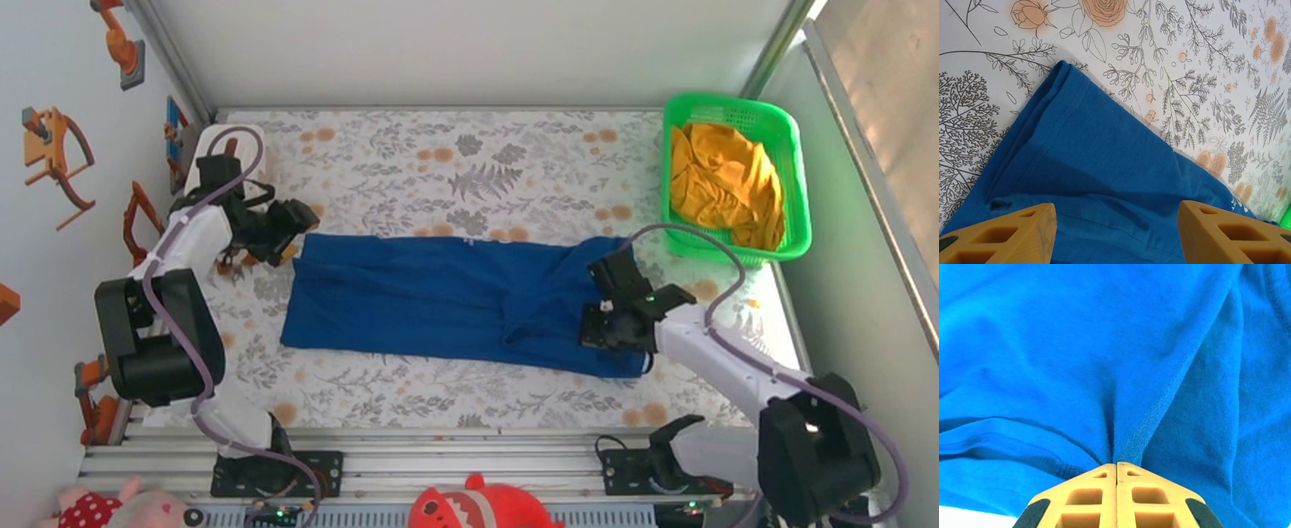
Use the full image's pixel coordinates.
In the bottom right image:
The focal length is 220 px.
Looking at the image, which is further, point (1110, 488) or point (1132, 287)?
point (1132, 287)

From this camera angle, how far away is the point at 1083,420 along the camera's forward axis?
0.112 meters

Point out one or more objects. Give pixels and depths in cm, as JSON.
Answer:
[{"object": "t-shirt", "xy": [1104, 346], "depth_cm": 10.7}]

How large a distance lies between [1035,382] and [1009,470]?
0.053 meters

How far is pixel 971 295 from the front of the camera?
102 mm

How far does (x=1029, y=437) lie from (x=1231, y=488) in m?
0.108

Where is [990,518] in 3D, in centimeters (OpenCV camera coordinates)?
(-8.9, 8.7, 15.2)

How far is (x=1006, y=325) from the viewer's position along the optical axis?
104 millimetres

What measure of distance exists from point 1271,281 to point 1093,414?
0.336 ft

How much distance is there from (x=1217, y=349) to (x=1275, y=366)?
0.099ft

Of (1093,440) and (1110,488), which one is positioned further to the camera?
(1093,440)

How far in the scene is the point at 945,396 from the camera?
0.114 meters

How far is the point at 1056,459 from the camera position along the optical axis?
116 mm

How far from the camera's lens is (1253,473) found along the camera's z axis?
0.360 ft

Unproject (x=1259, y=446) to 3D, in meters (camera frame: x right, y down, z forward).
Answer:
(0.073, 0.026, 0.108)

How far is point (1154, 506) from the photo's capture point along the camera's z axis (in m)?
0.060

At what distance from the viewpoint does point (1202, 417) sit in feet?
0.351
